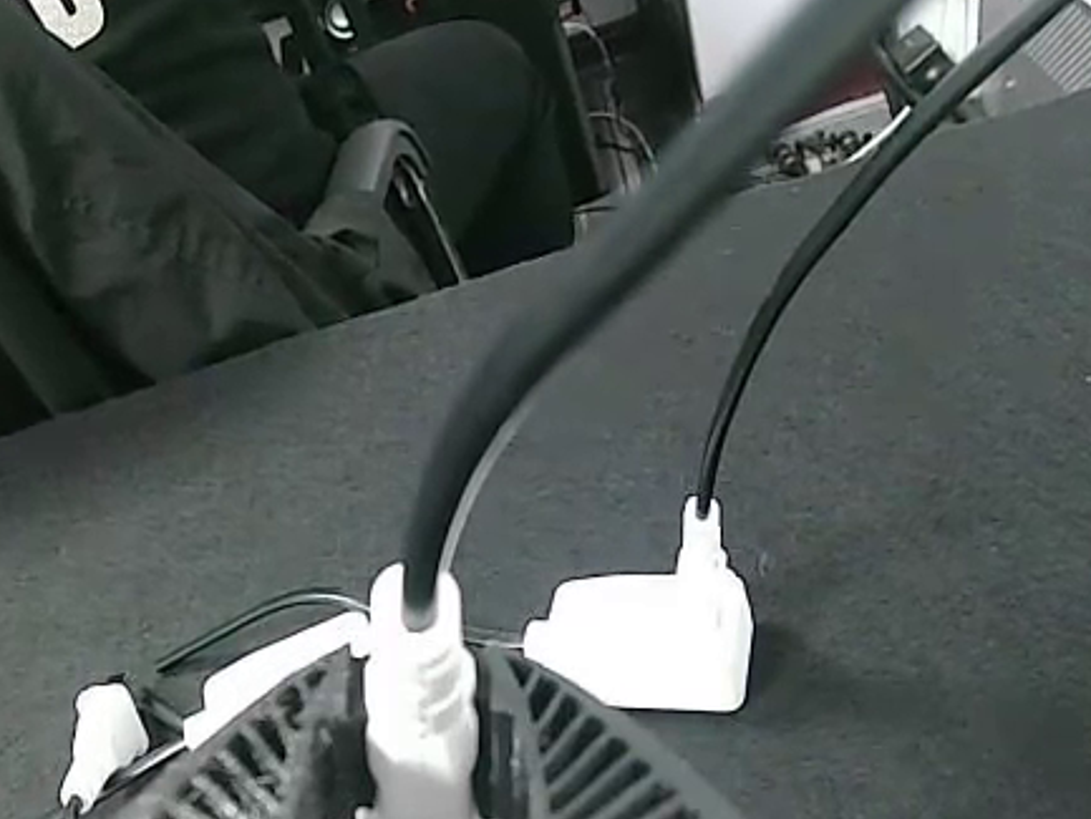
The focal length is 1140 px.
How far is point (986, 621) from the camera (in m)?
0.266
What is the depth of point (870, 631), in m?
0.275
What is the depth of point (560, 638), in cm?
28.4
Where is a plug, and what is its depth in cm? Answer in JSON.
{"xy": [424, 787], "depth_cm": 12.8}
